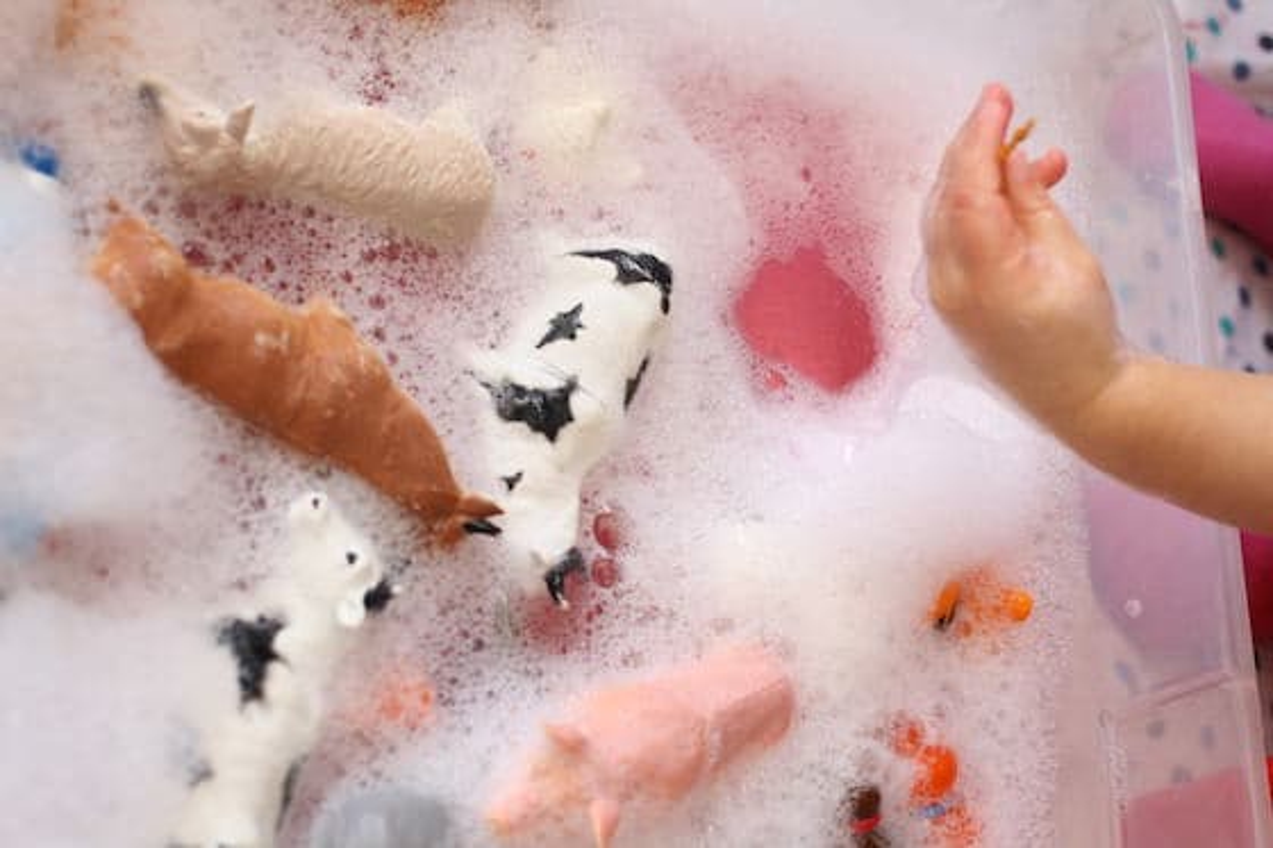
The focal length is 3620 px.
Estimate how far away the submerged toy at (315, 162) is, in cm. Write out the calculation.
Endpoints: (156, 140), (495, 183)
Physical size ≈ 11.5 cm
Apparent size = √((495 - 156)² + (183 - 140)²) = 342 px
Depth = focal length × physical size / apparent size = 3620 × 11.5 / 342 = 121.7 cm
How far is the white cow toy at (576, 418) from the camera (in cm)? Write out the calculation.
Endpoints: (663, 256), (546, 593)
Physical size ≈ 11.9 cm
Apparent size = √((663 - 546)² + (593 - 256)²) = 357 px
Depth = focal length × physical size / apparent size = 3620 × 11.9 / 357 = 120.7 cm
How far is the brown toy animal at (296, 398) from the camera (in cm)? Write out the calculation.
Endpoints: (92, 256), (499, 510)
Physical size ≈ 15.5 cm
Apparent size = √((499 - 92)² + (510 - 256)²) = 480 px
Depth = focal length × physical size / apparent size = 3620 × 15.5 / 480 = 116.9 cm
